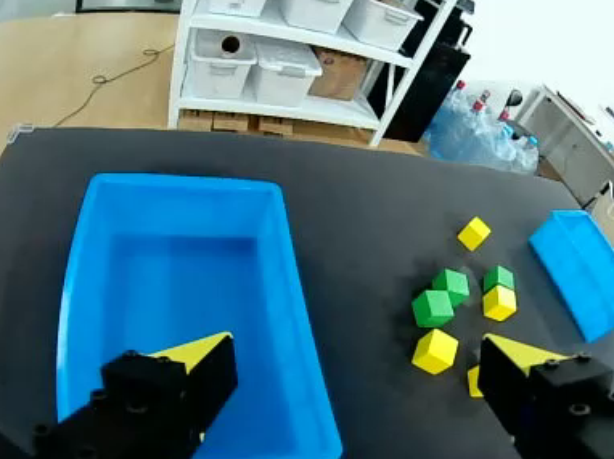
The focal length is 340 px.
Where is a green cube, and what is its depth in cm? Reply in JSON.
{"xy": [431, 308], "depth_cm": 32.8}
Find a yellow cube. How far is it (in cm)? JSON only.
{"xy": [434, 349], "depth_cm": 29.5}
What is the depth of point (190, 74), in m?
1.350
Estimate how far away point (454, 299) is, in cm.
36.2
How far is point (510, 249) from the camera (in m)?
0.504
